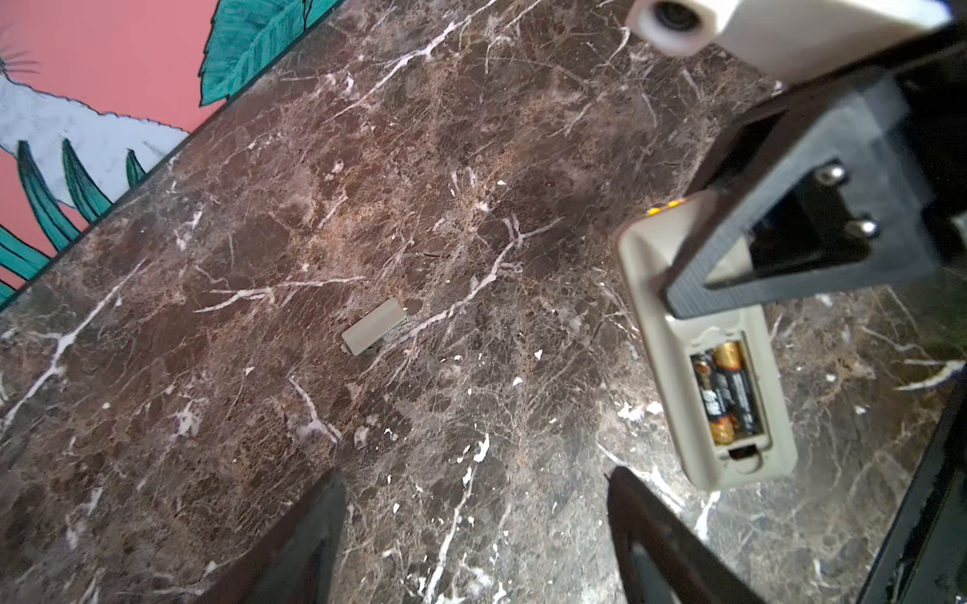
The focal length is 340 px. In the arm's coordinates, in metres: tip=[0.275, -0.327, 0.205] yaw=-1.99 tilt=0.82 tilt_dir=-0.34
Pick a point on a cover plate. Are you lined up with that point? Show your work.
Cover plate: pixel (375, 326)
Spot straight below the gripper: (492, 445)
Offset right in the image ≈ -0.102 m
Offset up in the image ≈ 0.094 m
Image right, in the arm's axes = (cos(yaw), sin(yaw)) = (cos(-1.99), sin(-1.99)) = (-0.407, -0.913)
Image up, in the arm's axes = (-sin(yaw), cos(yaw)) = (0.913, -0.407)
Move = offset right × image right + offset up × image up = -0.102 × (-0.407, -0.913) + 0.094 × (0.913, -0.407) = (0.127, 0.055) m
New position = tip + move = (0.275, -0.327) + (0.127, 0.055) = (0.402, -0.272) m
Length of the move = √(0.127² + 0.055²) = 0.138 m
Lined up (within 0.02 m)? 0.138 ≥ 0.02, so no
